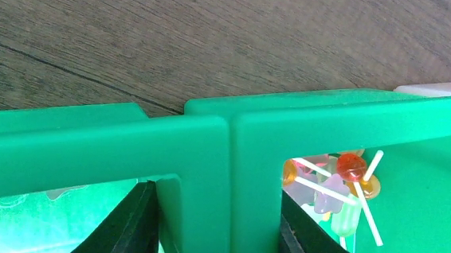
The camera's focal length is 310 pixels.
What distance is the green plastic tray at (214, 158) from the robot's fingertips?
The Euclidean distance from the gripper fingertips to the green plastic tray at (214, 158) is 1.6 inches.
